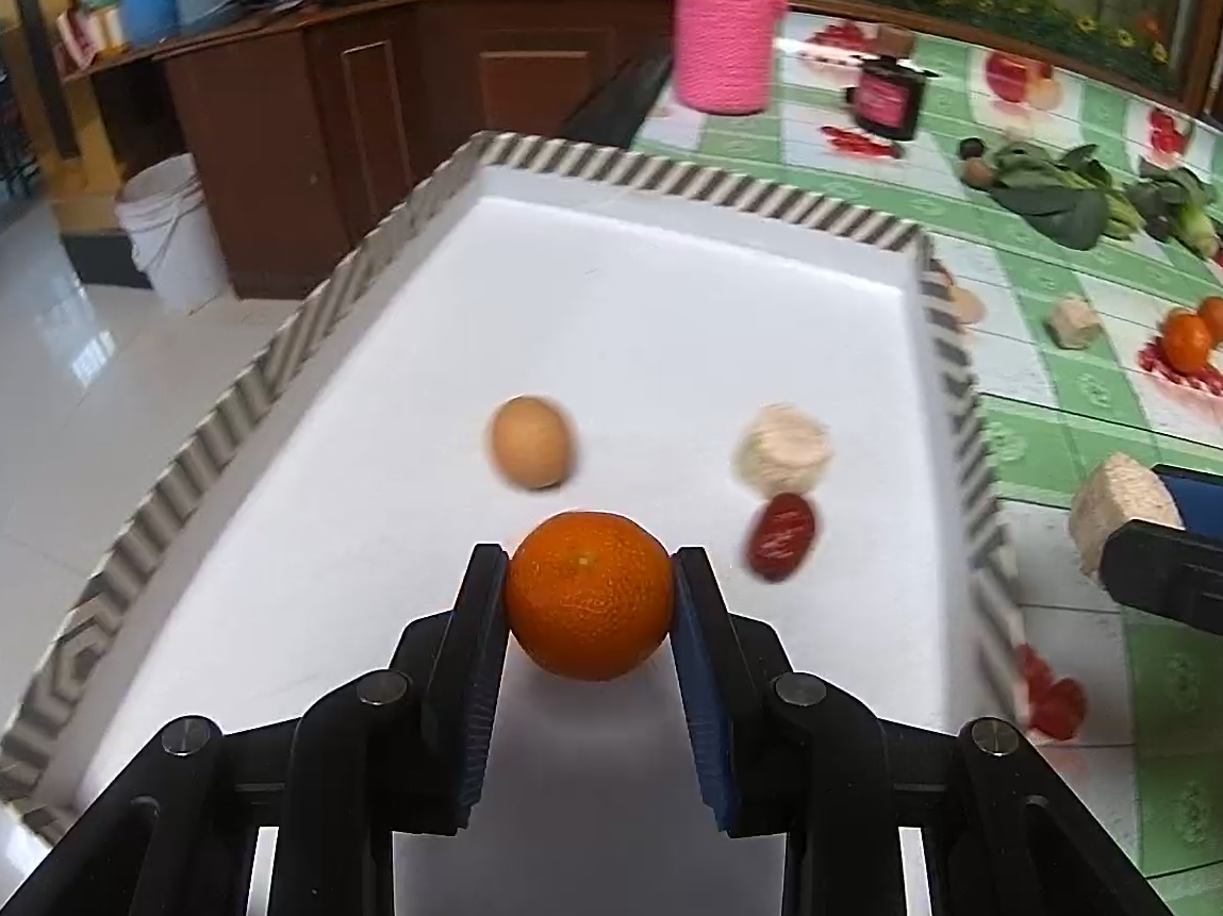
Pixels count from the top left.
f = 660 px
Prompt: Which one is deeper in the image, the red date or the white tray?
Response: That's the white tray.

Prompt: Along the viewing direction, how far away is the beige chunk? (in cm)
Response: 19.7 centimetres.

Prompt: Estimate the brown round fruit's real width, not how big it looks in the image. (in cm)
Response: My estimate is 2.4 centimetres.

